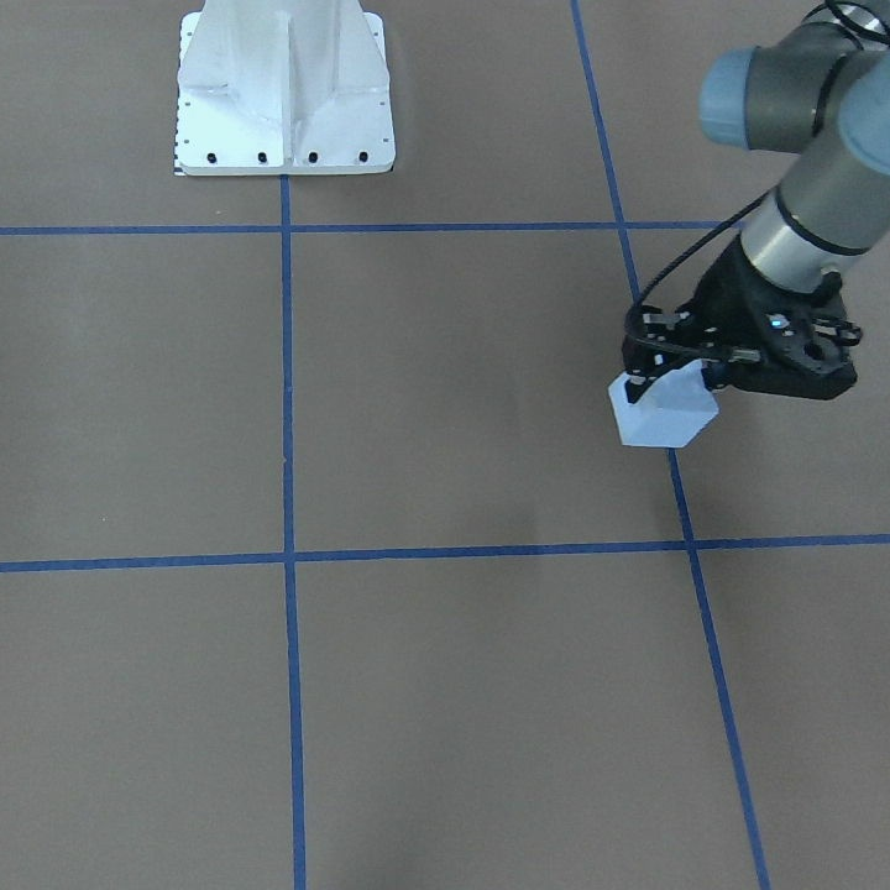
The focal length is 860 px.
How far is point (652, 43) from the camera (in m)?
1.15
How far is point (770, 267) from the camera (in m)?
0.58
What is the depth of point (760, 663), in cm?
81.2
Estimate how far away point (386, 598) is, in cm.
81.9
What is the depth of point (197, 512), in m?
0.85
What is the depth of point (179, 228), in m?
0.99
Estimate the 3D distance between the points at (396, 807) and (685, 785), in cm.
25.7
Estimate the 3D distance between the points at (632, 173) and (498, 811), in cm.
76.2
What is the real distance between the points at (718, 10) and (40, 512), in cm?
111.1
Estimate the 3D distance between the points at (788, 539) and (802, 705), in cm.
16.4
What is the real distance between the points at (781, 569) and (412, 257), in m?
0.51
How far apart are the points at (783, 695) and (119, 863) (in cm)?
61.6
